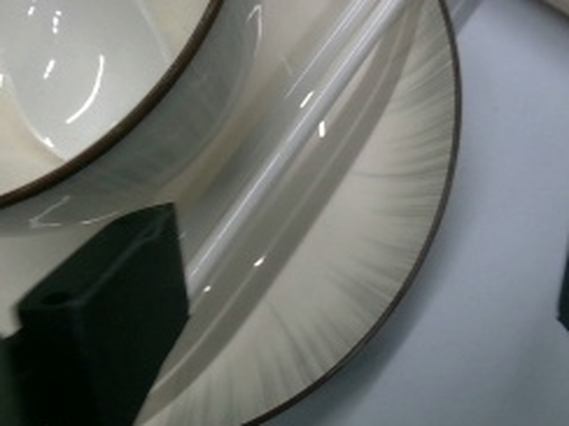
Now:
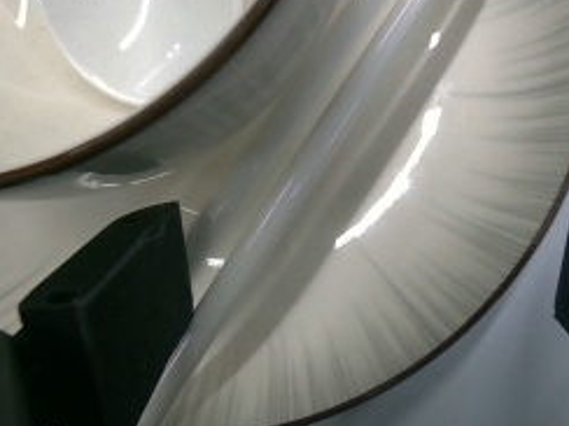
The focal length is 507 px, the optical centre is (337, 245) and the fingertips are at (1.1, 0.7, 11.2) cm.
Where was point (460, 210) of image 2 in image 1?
[349, 270]
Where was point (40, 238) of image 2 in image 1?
out of view
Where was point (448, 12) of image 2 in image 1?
[362, 105]
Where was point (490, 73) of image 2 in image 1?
[385, 157]
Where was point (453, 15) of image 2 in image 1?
[367, 106]
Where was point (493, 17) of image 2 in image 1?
[394, 110]
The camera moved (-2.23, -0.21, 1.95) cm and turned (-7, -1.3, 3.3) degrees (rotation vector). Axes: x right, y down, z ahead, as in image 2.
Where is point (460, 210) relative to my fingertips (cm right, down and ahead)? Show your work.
In image 1: (349, 270)
Lens distortion: small
With the camera's turn undone = (349, 270) rotated by (7, 1.3, -3.3) degrees = (360, 207)
Parallax in x = 360 - 460 = -100 px
Pixels from centre = 360 - 337 = 23 px
Depth = (focal length * move right - pixels from centre * move ahead) / parallax = (507 * (-2.23) - 23 * 1.95) / (-100) = (-1130.61 - 44.85) / (-100) = -1175.46 / (-100) = 11.8 cm
Right of the camera = (x - centre x) * depth / focal length = (460 - 337) * 11.8 / 507 = 2.9 cm
Down from the camera = (y - centre y) * depth / focal length = (210 - 245) * 11.8 / 507 = -0.8 cm
From the fingertips = (right, down, depth) - fingertips = (2.9, -0.8, 11.8) - (1.1, 0.7, 11.2) = (1.8, -1.5, 0.6) cm
Between the fingers? maybe
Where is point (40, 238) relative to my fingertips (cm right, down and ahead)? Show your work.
In image 1: out of view, so can't triangulate
Depth by eye ~ 13.1 cm
Right of the camera = (x - centre x) * depth / focal length = (40 - 337) * 13.1 / 507 = -7.7 cm
Down from the camera = (y - centre y) * depth / focal length = (238 - 245) * 13.1 / 507 = -0.2 cm
From the fingertips = (right, down, depth) - fingertips = (-7.7, -0.2, 13.1) - (1.1, 0.7, 11.2) = (-8.8, -0.9, 1.9) cm
Between the fingers? no
